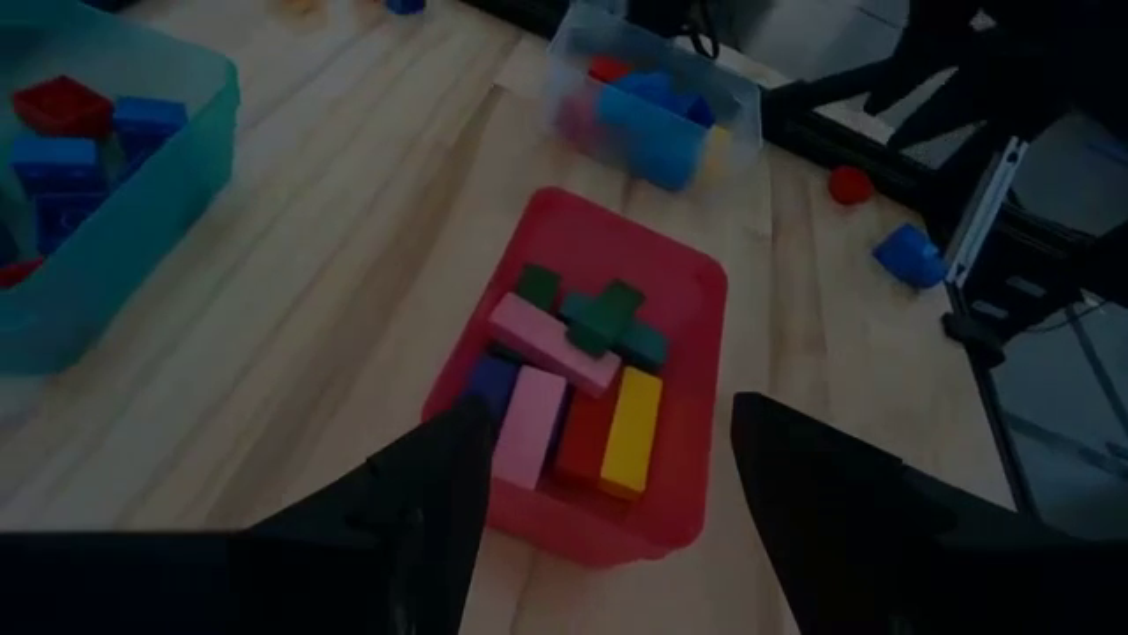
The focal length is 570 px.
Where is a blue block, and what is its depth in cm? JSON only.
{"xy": [490, 381], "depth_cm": 30.0}
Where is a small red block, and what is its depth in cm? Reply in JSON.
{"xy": [852, 186], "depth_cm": 57.3}
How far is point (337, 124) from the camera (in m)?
0.407
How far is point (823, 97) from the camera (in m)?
0.568
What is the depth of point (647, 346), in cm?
35.5
